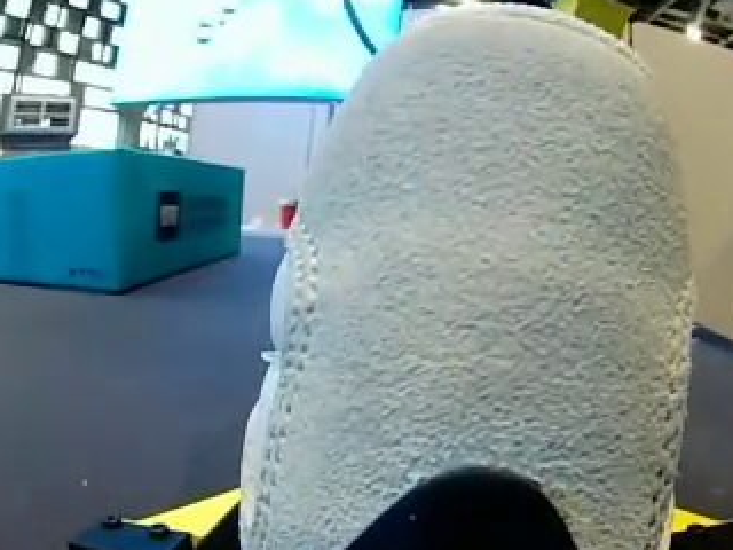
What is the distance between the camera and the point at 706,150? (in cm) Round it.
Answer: roughly 186 centimeters
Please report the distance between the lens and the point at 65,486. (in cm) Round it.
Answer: roughly 14 centimeters
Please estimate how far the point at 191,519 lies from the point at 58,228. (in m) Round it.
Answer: roughly 0.47 meters
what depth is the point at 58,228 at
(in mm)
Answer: roughly 433 millimeters
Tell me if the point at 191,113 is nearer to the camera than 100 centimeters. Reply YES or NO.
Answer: NO
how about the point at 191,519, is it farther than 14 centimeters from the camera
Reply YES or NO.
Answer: NO
